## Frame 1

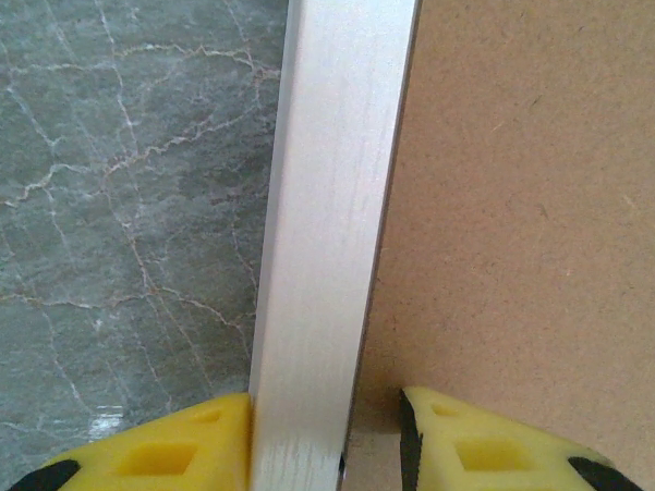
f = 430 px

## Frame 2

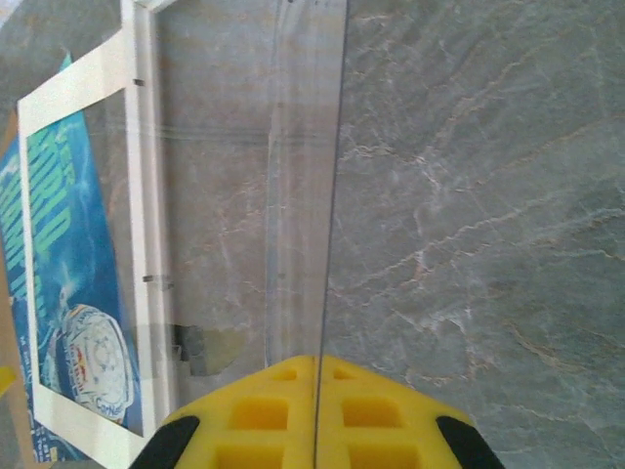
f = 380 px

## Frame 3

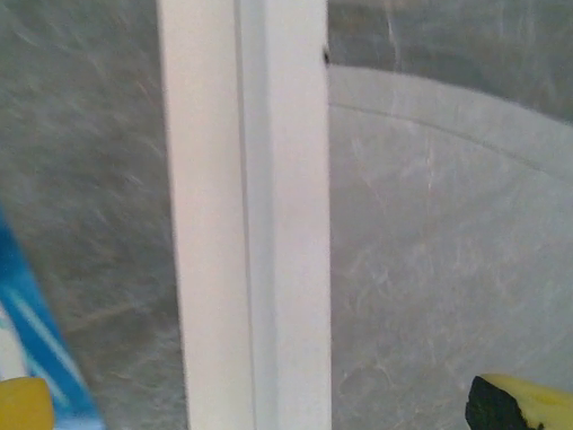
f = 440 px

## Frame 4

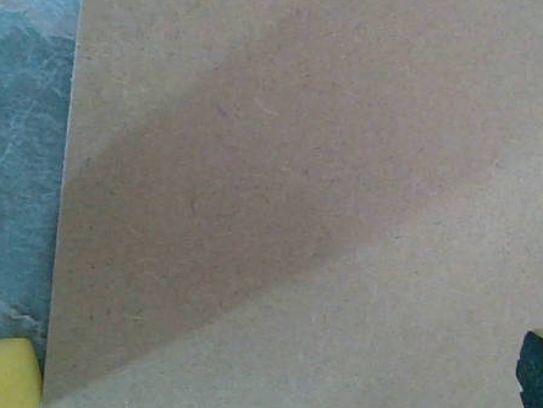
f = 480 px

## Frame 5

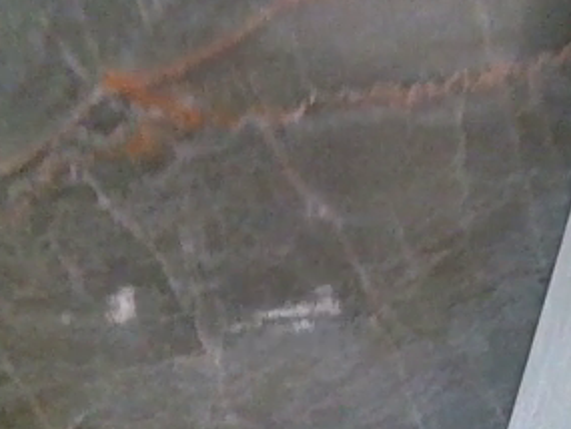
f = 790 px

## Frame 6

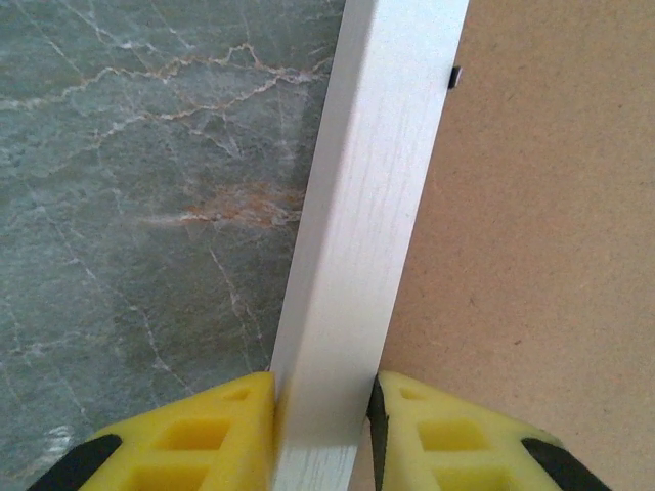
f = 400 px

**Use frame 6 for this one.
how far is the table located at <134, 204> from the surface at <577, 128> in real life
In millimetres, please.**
121 millimetres.

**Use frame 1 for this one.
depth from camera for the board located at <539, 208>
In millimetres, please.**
101 millimetres.

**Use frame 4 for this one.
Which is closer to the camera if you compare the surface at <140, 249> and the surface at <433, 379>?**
The surface at <140, 249>.

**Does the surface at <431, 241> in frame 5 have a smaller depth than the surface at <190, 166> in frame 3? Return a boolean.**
True

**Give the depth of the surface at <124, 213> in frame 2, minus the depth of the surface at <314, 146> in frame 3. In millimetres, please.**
173 millimetres.

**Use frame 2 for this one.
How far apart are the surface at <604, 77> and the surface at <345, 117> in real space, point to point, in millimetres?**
109 millimetres.

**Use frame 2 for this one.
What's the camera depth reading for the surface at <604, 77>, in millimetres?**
136 millimetres.

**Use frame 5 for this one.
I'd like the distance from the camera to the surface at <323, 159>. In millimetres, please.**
87 millimetres.

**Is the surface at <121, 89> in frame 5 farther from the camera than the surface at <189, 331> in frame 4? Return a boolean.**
False

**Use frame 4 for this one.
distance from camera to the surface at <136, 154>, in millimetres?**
91 millimetres.

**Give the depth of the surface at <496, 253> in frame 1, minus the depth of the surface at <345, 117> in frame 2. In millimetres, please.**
-98 millimetres.

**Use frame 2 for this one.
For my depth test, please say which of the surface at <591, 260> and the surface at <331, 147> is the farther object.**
The surface at <331, 147>.

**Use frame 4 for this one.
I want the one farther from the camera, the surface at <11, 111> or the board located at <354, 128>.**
The board located at <354, 128>.

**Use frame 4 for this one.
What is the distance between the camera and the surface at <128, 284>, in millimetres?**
96 millimetres.

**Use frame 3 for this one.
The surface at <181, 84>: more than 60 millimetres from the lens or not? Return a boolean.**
True

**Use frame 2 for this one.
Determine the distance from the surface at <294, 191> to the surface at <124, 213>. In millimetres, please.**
195 millimetres.

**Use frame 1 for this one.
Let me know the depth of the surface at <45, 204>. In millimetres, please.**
88 millimetres.

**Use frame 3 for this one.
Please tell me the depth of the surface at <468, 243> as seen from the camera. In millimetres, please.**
198 millimetres.

